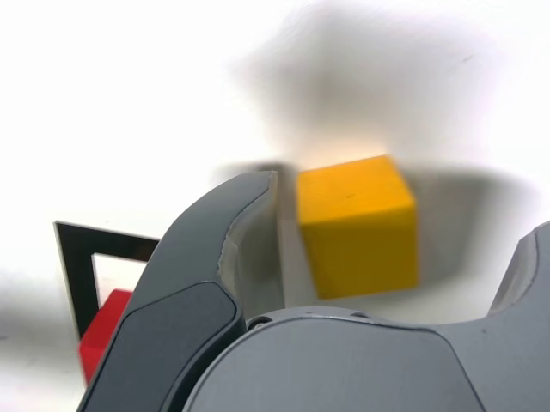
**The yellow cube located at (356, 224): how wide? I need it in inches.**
Approximately 1.5 in.

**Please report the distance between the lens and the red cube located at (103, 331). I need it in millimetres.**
Close to 172 mm.

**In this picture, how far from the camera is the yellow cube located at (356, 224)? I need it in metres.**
That's 0.113 m.

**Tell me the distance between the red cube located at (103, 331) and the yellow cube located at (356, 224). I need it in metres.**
Roughly 0.142 m in a straight line.

